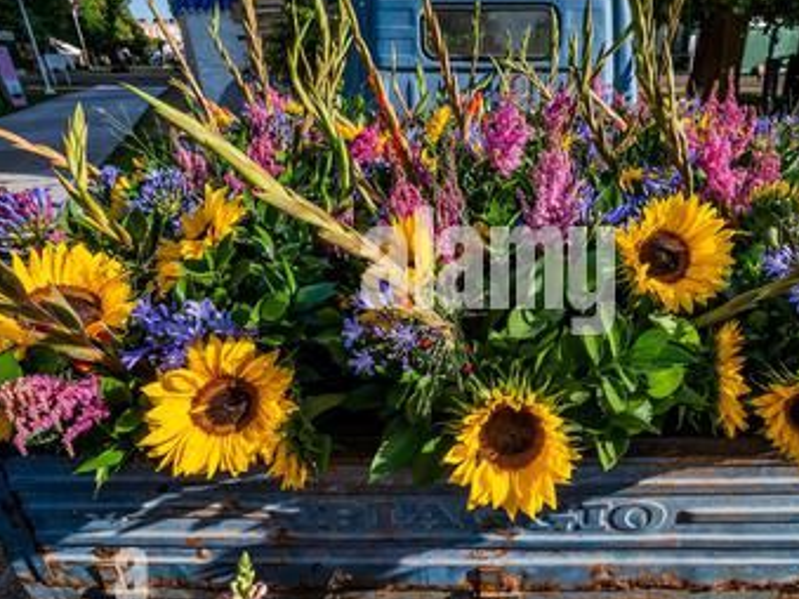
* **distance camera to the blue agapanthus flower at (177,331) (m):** 0.885
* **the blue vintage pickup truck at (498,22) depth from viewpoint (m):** 2.893
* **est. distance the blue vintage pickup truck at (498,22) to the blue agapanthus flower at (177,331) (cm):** 234.4
